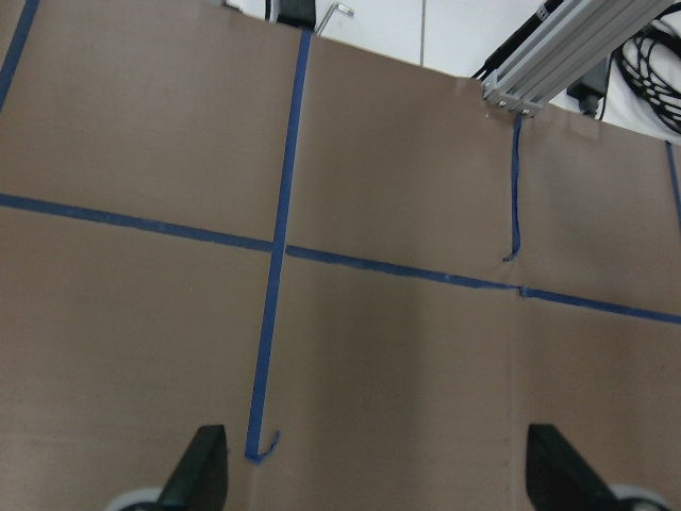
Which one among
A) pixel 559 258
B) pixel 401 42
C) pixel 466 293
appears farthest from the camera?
pixel 401 42

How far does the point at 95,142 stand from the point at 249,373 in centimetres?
23.1

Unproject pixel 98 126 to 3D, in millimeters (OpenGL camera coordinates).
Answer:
(-206, 111, -415)

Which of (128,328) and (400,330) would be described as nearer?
(128,328)

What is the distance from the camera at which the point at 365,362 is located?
0.43 m

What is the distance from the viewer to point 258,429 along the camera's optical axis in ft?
1.29

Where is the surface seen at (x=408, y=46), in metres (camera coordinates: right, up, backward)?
(0.084, 0.273, -0.638)

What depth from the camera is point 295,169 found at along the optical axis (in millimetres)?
461

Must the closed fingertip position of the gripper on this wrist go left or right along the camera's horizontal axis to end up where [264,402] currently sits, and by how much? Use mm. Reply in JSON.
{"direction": "left", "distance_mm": 76}

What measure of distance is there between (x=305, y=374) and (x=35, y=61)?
13.69 inches

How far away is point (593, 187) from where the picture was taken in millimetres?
573

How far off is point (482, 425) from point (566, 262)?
203mm

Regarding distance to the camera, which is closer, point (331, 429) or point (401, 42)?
point (331, 429)

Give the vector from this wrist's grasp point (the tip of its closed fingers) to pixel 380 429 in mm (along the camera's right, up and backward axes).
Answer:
(19, -89, -262)

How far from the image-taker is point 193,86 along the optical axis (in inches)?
17.75

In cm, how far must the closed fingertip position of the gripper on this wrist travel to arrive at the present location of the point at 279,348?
26.2

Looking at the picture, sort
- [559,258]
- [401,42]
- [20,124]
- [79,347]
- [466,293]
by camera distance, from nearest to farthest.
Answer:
[79,347] → [20,124] → [466,293] → [559,258] → [401,42]

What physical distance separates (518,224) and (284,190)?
25.2 cm

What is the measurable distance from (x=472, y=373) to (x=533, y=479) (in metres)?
0.33

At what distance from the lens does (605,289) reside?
0.54m

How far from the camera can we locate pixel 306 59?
0.50 m

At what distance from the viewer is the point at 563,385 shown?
1.605 feet

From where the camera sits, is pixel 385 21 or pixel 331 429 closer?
pixel 331 429

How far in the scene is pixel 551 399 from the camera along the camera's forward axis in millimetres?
481

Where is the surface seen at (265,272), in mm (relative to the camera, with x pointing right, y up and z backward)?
(-67, -12, -426)

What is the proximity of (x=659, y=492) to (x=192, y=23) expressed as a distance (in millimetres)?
650

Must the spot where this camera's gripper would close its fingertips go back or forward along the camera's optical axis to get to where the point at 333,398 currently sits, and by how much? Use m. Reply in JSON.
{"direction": "forward", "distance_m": 0.256}
